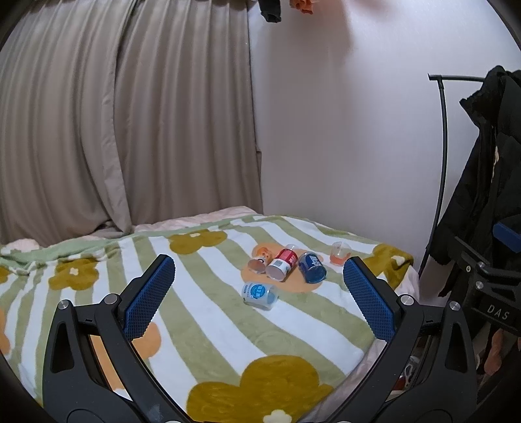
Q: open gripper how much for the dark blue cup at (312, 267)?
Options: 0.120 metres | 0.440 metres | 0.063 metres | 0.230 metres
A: 0.063 metres
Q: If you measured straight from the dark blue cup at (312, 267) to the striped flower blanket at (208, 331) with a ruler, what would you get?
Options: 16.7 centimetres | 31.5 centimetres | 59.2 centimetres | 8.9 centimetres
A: 31.5 centimetres
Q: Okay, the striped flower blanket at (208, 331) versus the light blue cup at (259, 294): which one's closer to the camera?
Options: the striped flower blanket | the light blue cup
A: the striped flower blanket
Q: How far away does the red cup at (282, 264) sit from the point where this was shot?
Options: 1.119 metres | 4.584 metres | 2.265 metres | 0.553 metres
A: 0.553 metres
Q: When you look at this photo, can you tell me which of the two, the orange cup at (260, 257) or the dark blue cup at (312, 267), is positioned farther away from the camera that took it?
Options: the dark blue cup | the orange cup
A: the orange cup
